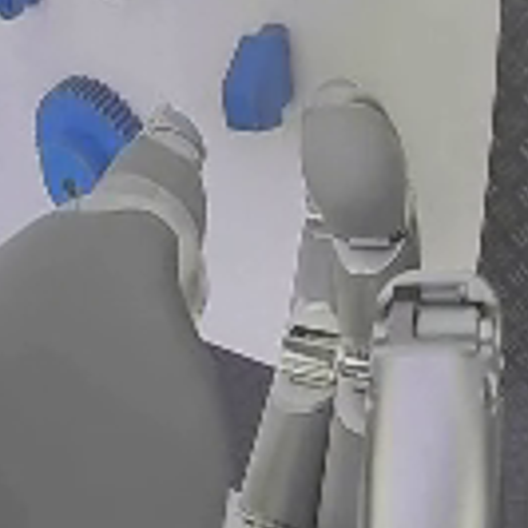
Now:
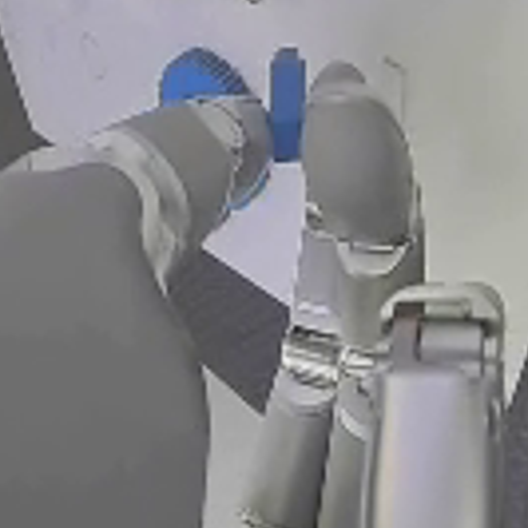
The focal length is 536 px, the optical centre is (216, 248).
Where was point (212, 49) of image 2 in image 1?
[84, 72]
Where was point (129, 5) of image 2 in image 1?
out of view
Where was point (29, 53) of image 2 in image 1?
out of view
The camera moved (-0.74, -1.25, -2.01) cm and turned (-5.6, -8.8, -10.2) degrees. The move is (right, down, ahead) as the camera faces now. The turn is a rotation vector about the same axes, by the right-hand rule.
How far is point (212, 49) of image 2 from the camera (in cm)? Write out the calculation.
Match in image 1: (84, 72)
Lens distortion: too large to triangulate
Estimated depth ~ 21.3 cm
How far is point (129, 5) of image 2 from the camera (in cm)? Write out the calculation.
Match in image 1: out of view, so can't triangulate
Estimated depth ~ 24.1 cm
